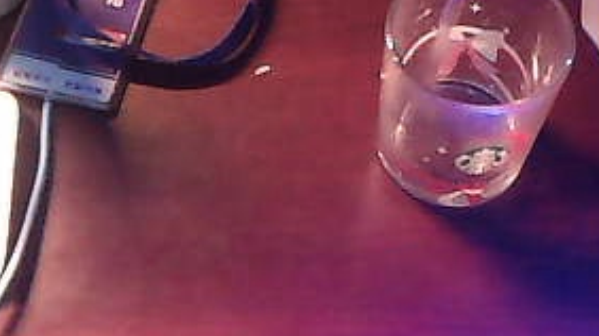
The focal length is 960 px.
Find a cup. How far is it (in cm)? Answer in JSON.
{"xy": [474, 56], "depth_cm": 44.8}
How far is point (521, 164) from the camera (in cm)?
45.1
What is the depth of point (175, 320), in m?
0.431
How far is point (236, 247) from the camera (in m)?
0.449
